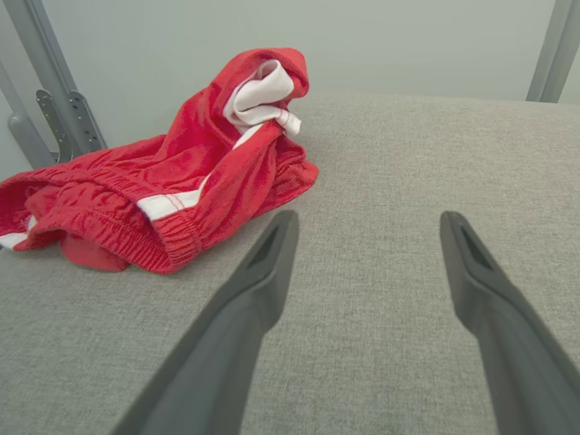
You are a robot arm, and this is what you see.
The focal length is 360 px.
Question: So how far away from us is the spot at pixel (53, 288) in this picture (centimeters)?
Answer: It's 24 cm away.

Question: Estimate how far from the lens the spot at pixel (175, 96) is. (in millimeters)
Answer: It's 829 mm away.

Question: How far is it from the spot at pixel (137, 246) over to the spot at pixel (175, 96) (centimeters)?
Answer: approx 68 cm

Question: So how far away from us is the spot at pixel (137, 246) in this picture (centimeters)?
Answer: I'd estimate 23 cm.

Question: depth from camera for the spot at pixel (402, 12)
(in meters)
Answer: I'd say 0.61 m.

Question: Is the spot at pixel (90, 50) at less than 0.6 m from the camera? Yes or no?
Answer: no

